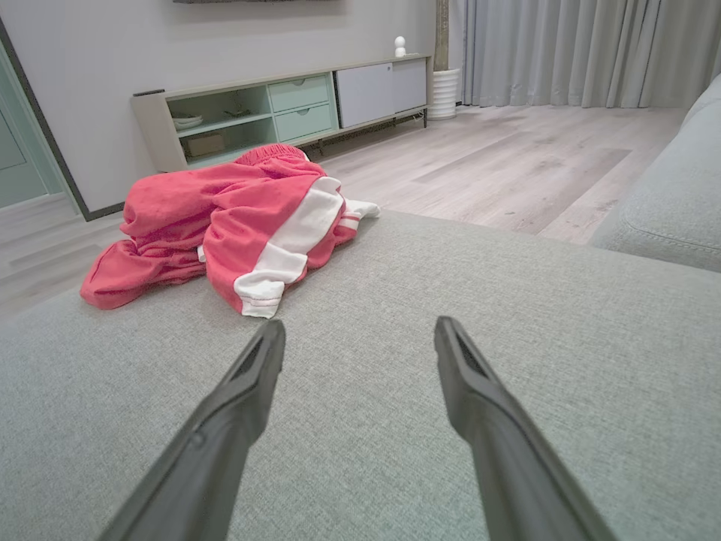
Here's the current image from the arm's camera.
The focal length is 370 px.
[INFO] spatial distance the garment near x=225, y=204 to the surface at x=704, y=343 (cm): 35
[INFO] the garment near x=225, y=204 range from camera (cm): 32
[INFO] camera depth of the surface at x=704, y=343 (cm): 20
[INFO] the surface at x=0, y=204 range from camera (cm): 235
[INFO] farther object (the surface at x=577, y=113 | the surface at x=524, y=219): surface at x=577, y=113
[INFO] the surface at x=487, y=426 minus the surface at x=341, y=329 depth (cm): -18
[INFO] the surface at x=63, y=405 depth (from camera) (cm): 24
